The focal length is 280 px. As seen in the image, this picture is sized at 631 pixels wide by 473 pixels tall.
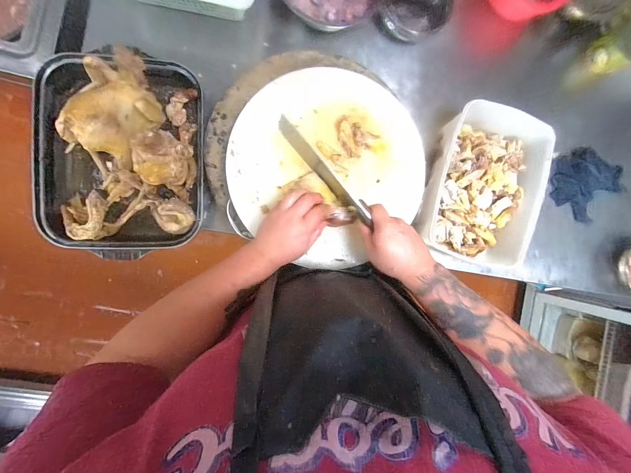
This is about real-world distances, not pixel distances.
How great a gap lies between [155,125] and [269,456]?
596 millimetres

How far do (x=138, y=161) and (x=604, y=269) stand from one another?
117.3 cm

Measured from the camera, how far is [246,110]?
494 millimetres

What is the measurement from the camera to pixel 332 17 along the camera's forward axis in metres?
0.57

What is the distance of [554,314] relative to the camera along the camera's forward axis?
1333 millimetres

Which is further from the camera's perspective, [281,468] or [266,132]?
[266,132]

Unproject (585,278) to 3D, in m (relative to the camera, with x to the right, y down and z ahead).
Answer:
(0.726, 0.114, 0.745)

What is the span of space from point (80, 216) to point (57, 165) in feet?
0.34

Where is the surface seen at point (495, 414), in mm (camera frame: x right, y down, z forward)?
(123, 121, 188)

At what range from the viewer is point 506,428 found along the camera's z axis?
18.1cm

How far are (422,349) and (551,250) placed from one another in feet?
2.29

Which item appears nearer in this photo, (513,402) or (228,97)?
(513,402)

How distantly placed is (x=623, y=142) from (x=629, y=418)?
1.15 metres

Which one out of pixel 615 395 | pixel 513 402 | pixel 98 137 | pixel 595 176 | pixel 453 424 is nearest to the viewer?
pixel 453 424

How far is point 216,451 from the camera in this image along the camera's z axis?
159 millimetres

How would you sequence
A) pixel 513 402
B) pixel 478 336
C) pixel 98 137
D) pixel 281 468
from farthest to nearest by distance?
1. pixel 98 137
2. pixel 478 336
3. pixel 513 402
4. pixel 281 468

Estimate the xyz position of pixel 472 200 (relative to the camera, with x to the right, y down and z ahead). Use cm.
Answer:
(34.6, -7.9, 60.9)

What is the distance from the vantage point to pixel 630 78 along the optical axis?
0.81 m

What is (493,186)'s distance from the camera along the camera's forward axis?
24.04 inches

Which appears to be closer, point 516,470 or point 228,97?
point 516,470

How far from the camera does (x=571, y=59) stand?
743mm

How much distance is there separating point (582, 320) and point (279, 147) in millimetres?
1540

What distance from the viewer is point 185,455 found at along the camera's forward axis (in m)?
0.16
